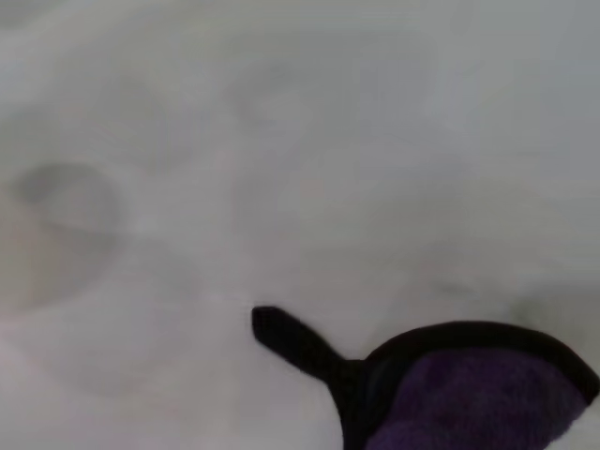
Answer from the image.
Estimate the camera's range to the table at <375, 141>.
Approximately 31.7 centimeters.

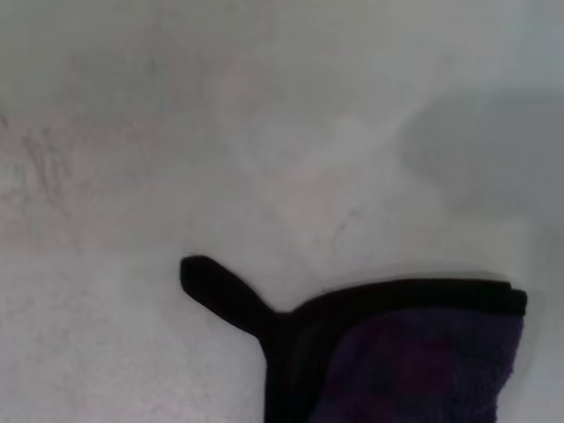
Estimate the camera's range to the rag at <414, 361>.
Approximately 24.1 centimeters.

